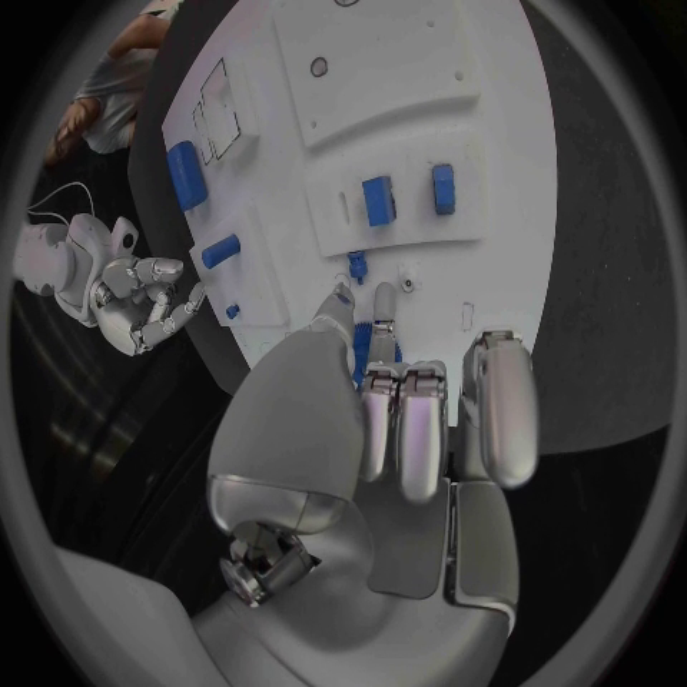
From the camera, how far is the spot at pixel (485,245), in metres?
0.102
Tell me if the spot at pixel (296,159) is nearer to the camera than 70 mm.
No
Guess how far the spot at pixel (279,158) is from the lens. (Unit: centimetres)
12.1
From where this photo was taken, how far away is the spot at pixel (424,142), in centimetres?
8.2
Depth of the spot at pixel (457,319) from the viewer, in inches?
5.3
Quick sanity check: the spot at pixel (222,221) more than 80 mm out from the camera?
Yes
